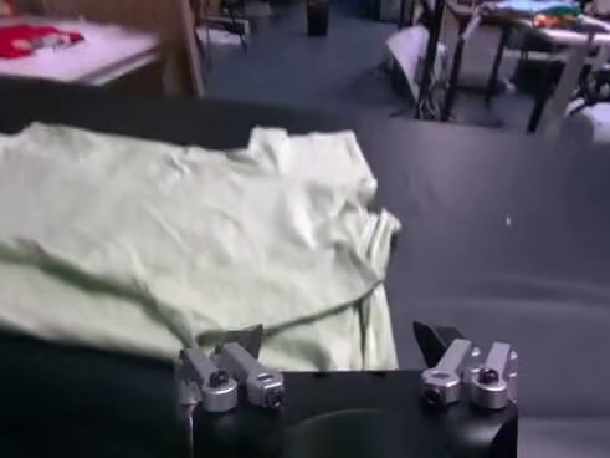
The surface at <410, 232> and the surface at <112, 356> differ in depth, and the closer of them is the surface at <112, 356>.
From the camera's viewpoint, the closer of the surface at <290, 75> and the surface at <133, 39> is the surface at <133, 39>.
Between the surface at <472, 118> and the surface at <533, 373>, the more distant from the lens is the surface at <472, 118>.
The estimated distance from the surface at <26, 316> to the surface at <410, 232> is 14.3 inches.
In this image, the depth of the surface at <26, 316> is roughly 12.9 inches.
